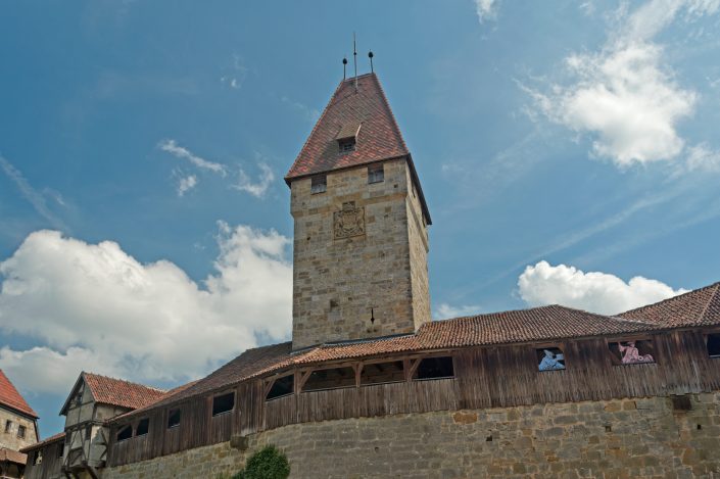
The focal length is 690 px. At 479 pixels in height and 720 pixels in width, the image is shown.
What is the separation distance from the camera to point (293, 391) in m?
19.2

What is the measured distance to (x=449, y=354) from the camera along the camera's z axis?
18.3m

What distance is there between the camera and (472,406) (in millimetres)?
17516

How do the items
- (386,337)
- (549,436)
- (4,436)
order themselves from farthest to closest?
(4,436) > (386,337) > (549,436)

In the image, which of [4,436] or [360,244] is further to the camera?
[4,436]

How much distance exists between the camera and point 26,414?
34.0 metres

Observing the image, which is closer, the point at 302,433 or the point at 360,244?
the point at 302,433

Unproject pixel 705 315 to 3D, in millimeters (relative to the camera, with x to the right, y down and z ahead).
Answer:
(8685, 1902, 17266)

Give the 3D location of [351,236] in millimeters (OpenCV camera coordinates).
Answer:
(-281, -105, 23609)

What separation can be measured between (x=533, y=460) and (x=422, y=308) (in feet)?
25.6

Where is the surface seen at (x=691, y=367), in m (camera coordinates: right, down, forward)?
(8.06, 3.10, 16.67)

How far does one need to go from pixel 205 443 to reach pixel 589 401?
10988 mm

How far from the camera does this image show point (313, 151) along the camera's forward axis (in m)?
26.2

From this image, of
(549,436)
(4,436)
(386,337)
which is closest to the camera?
(549,436)

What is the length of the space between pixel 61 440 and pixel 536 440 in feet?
60.6

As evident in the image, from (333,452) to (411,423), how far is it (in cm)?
217

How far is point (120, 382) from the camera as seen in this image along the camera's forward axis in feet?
88.6

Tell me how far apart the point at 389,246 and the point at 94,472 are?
12669 mm

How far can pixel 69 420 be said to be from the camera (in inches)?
1002

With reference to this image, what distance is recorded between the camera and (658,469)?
15859 mm

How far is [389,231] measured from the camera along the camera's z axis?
919 inches

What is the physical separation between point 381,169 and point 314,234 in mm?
3330

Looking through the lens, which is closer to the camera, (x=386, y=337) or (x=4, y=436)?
(x=386, y=337)
